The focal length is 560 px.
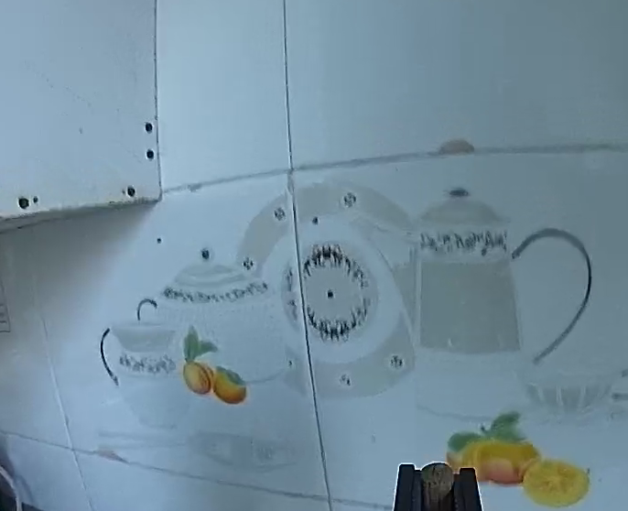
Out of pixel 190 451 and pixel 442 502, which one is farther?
pixel 190 451

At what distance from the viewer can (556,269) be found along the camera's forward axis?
315mm

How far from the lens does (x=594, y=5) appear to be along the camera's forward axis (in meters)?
0.28

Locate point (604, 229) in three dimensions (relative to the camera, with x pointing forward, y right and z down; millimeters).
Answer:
(299, 168, -19)

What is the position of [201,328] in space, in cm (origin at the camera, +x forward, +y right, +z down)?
(44.8, -9.1, 5.6)

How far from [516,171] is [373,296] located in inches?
4.89

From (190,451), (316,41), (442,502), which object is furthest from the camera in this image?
(190,451)

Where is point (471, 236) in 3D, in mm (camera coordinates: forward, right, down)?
(339, 96, -13)

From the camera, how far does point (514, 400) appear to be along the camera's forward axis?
33.6 centimetres

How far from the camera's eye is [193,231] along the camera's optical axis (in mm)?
440

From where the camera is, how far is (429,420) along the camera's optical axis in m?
0.37

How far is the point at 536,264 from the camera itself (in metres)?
0.32

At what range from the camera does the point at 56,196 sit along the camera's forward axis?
35.7 cm

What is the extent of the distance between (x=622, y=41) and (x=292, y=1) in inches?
8.77

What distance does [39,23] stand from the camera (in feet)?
1.10

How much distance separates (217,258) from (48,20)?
0.737 feet

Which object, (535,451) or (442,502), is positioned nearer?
(442,502)

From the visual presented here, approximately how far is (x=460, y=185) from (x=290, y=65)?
148 mm

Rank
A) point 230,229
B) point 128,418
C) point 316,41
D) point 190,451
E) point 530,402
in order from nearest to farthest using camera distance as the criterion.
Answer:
point 530,402
point 316,41
point 230,229
point 190,451
point 128,418

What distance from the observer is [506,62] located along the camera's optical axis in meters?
0.32

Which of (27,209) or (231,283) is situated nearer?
(27,209)

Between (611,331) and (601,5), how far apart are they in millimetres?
201

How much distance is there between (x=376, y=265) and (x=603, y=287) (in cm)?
14.6
